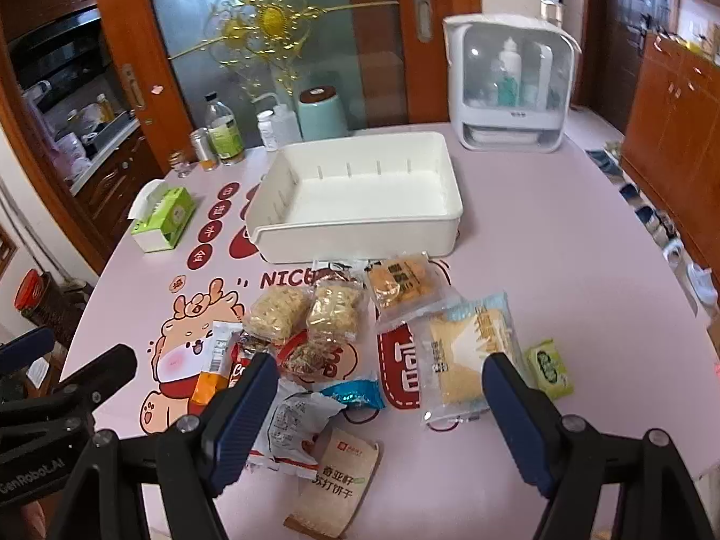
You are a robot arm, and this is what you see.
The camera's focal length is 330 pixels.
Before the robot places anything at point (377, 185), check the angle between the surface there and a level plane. 2 deg.
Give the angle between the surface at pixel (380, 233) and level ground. 85 deg.
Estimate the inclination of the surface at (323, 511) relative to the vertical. 88 deg.
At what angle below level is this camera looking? 49 deg.
